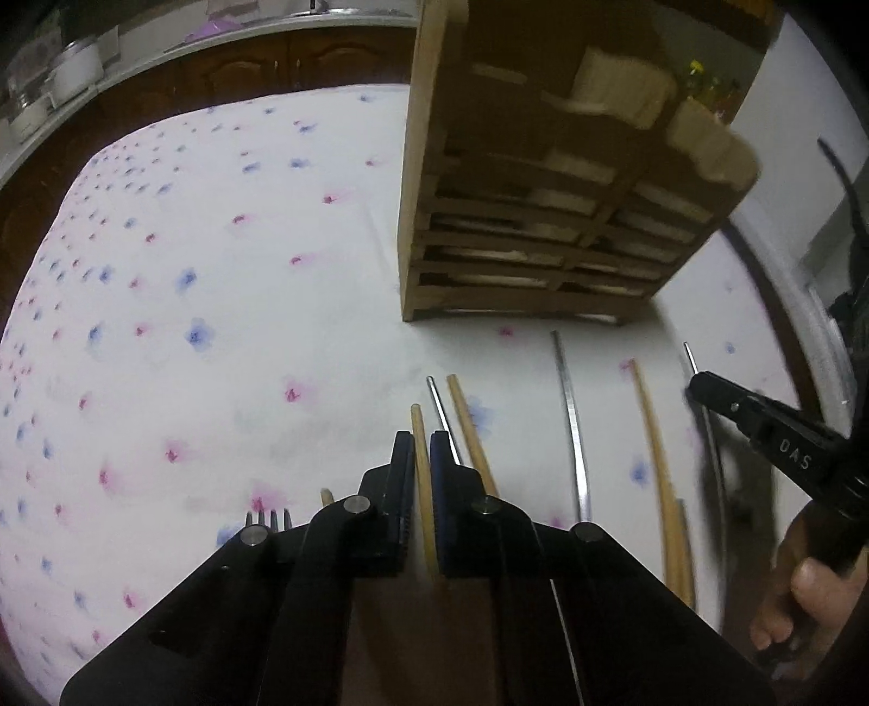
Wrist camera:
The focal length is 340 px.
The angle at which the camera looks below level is 61 degrees.
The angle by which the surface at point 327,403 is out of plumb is 90 degrees.
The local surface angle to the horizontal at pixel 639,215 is 90 degrees.
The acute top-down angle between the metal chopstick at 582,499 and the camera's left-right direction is 86 degrees.
